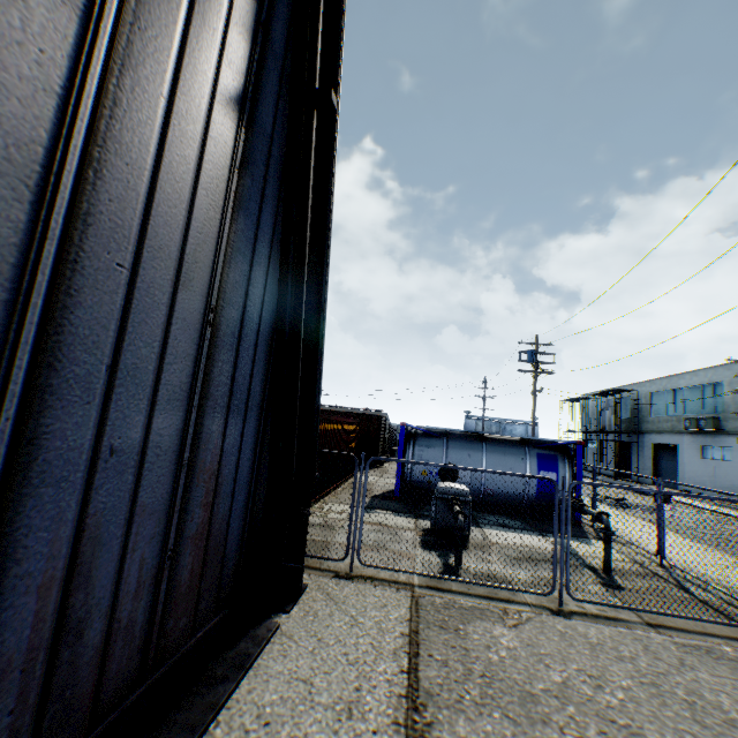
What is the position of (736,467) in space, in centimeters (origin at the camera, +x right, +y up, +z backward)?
(2561, -688, -2573)

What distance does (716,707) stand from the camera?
349 cm

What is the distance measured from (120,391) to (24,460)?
564 millimetres

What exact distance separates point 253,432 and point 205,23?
10.9ft

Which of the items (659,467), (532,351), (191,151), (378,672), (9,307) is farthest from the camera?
(659,467)

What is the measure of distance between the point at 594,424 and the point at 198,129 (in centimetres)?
5378

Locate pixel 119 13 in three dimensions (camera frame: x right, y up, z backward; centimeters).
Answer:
(-128, 182, -189)

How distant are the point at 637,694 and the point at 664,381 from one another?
128 feet

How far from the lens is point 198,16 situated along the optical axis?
249cm

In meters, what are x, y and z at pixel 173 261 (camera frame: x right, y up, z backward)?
(-1.30, 0.71, -2.45)

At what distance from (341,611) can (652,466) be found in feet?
135

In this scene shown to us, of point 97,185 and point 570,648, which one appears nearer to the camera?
point 97,185

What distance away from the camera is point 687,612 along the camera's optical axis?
6785mm

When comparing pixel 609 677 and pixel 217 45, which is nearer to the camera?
pixel 217 45

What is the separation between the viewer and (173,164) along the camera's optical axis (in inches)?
93.3

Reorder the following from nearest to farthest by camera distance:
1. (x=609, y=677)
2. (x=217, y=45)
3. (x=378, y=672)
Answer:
(x=217, y=45) → (x=378, y=672) → (x=609, y=677)

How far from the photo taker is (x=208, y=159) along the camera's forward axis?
8.92 ft

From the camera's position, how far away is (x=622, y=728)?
3098 mm

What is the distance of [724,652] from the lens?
453 cm

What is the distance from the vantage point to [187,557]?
2883 millimetres

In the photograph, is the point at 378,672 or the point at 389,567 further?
the point at 389,567

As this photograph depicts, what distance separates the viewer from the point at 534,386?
2445 cm

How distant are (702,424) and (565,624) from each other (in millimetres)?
32425
